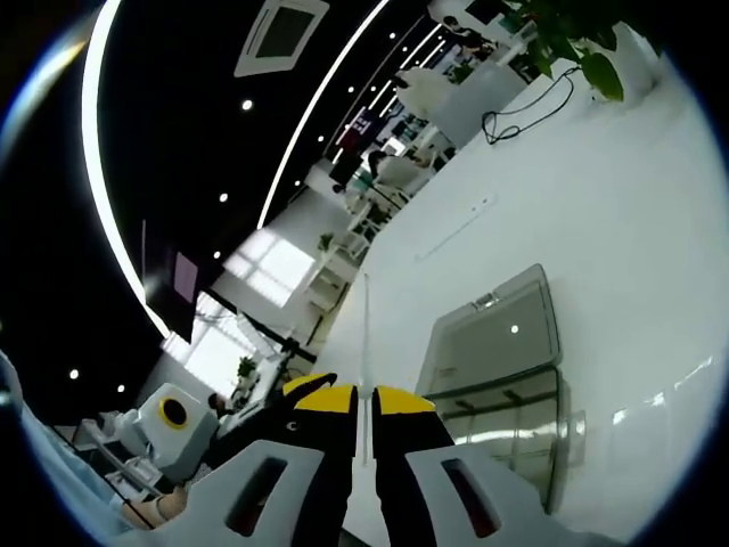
distance from camera to the point at (219, 267) in centimetres? Tell me briefly. The depth is 463 cm.
The point at (272, 241) nearer to the lens than the point at (182, 376)? No.
In terms of distance to the camera, which is greater: the point at (329, 364) or the point at (354, 90)? Tell me briefly. The more distant is the point at (354, 90).
